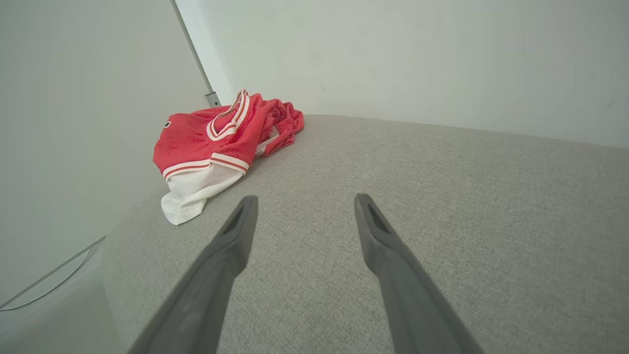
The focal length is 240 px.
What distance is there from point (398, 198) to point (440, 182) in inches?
1.93

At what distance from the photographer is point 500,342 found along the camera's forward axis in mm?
135

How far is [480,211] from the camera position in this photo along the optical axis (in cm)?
20.6

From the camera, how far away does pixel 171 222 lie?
33.1 cm

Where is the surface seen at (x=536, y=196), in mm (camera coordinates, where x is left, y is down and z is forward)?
(-195, 0, 205)

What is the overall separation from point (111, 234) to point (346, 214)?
0.391 m

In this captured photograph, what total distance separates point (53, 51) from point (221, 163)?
0.809 meters

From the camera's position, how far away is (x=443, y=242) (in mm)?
191

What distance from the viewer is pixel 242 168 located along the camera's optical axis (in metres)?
0.349

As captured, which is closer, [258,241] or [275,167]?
[258,241]

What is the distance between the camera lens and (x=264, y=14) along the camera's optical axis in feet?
2.316

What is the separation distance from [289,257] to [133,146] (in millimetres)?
934

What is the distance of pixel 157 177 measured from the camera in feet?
3.042

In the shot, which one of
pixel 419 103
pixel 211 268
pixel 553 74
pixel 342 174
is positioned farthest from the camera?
pixel 419 103

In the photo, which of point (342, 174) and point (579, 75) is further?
point (579, 75)

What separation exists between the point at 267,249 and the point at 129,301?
0.562 ft

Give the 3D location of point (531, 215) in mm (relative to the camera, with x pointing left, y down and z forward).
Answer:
(-177, 16, 191)

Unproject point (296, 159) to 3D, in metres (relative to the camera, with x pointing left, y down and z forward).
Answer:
(0.030, -0.057, 0.368)

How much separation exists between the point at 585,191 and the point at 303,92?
0.714 meters

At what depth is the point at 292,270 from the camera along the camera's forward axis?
0.212 meters

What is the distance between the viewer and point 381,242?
84 mm

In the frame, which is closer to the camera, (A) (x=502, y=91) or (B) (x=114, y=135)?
(A) (x=502, y=91)

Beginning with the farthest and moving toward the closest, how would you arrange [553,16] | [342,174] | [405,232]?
[553,16], [342,174], [405,232]
